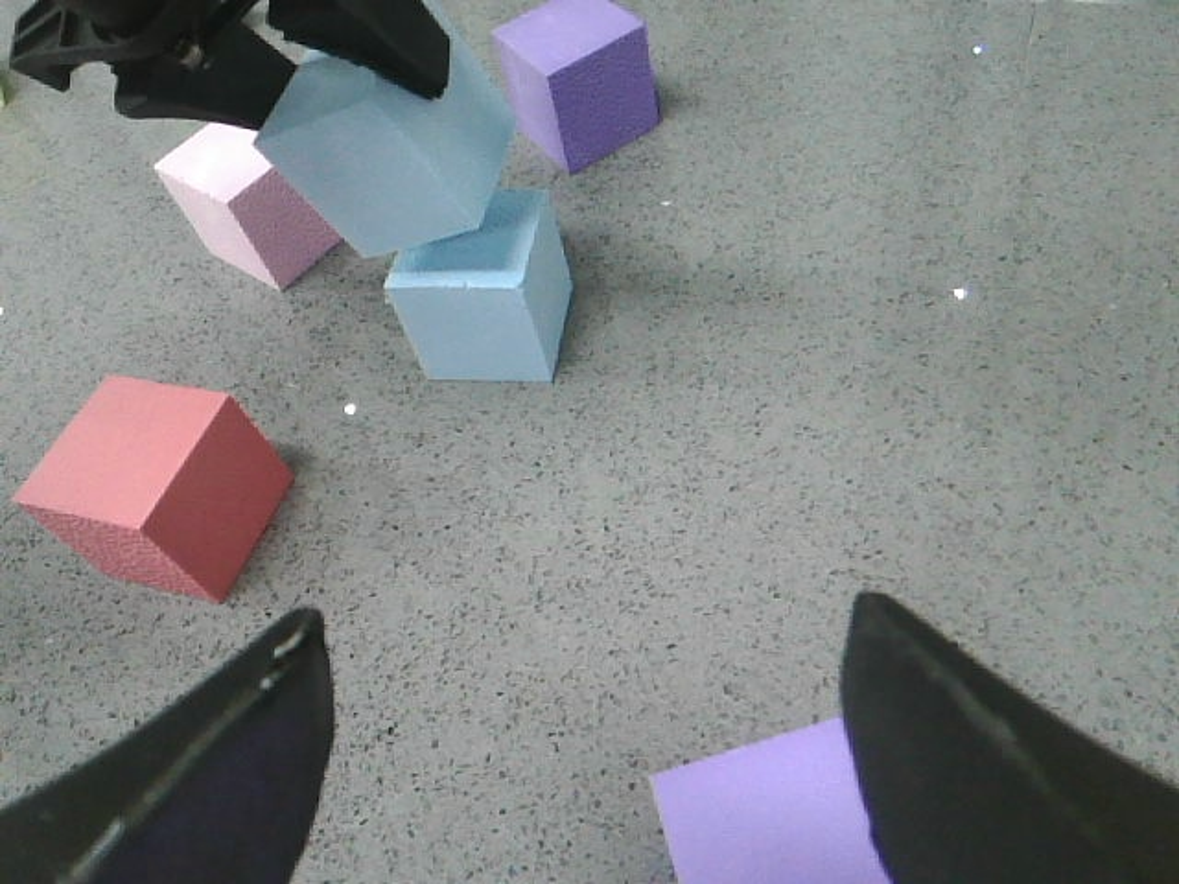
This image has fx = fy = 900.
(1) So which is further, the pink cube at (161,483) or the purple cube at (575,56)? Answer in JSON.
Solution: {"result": "purple cube"}
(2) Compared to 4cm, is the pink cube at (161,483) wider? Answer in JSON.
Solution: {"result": true}
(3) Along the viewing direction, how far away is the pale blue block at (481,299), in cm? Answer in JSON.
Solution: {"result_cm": 36.6}
